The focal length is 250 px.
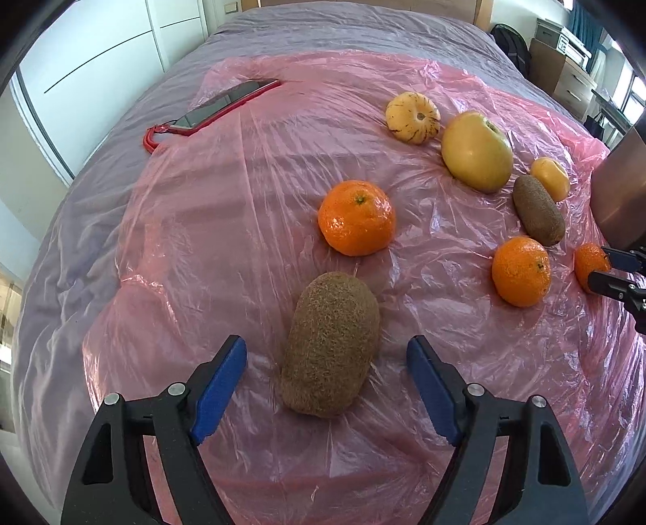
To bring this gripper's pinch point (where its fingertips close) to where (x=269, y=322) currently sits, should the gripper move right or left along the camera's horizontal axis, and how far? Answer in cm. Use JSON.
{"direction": "left", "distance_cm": 2.6}

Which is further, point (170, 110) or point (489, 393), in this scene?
point (170, 110)

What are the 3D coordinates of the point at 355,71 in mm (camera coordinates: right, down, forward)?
(41, -259, 240)

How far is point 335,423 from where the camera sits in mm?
101

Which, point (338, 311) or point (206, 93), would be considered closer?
point (338, 311)

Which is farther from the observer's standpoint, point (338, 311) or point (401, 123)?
point (401, 123)

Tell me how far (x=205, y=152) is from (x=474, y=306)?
0.745 ft

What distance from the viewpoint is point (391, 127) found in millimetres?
188

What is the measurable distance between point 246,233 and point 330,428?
0.373ft

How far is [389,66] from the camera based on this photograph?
0.244m

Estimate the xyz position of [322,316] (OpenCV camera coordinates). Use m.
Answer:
(-0.001, 0.019, 0.109)

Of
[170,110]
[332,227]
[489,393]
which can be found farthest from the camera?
[170,110]

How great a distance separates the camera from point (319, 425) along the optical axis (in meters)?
0.100

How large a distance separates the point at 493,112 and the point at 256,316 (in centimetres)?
35.3

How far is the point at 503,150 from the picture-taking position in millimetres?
144

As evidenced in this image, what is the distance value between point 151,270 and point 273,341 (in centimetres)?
9.3

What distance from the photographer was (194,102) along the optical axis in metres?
0.259

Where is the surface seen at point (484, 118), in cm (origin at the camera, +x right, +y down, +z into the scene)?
(13.6, -13.0, 14.7)

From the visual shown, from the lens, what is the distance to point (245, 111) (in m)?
0.210

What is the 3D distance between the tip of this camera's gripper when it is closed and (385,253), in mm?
60

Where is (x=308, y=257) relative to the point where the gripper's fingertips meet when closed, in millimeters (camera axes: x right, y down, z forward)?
(-8, -43, 4)

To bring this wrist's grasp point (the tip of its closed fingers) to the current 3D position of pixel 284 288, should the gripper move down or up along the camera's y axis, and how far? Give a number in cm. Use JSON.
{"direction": "up", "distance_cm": 2.6}

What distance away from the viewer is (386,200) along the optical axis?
0.136 meters

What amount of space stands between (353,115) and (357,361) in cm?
20.8

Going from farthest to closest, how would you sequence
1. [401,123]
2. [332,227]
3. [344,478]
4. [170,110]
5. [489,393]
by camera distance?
[170,110], [401,123], [332,227], [344,478], [489,393]

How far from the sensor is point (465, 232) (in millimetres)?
146

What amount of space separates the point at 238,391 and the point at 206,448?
36mm
